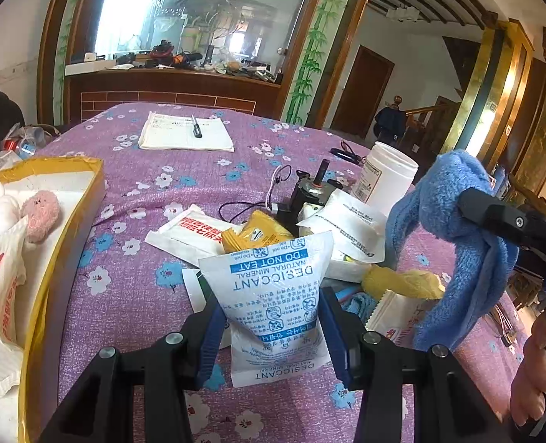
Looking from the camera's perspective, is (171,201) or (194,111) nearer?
(171,201)

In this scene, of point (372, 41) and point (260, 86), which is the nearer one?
point (260, 86)

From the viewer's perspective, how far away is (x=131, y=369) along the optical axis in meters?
0.059

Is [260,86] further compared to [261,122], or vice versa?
[260,86]

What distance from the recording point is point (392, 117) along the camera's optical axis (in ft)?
8.624

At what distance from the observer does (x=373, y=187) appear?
13.35 inches

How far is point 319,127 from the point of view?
1277mm

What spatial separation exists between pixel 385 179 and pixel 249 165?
0.215 m

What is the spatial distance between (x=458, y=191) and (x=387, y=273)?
0.291ft

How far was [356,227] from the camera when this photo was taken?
0.188 meters

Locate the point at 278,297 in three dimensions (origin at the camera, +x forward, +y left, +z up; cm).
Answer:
(10.5, -0.3, -3.5)

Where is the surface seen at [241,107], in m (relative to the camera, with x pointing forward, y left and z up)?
(1.087, 0.156, 0.575)

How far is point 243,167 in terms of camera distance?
35.9 cm

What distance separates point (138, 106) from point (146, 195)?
47.6 centimetres

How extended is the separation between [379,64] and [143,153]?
5144mm

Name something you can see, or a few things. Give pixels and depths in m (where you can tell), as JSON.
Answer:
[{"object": "yellow-rimmed tray", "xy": [62, 186]}, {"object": "pink plush", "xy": [42, 215]}, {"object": "white desiccant pouch", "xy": [274, 298], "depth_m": 0.104}]

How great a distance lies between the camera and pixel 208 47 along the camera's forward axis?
37.99 inches

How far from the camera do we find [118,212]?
0.205 m
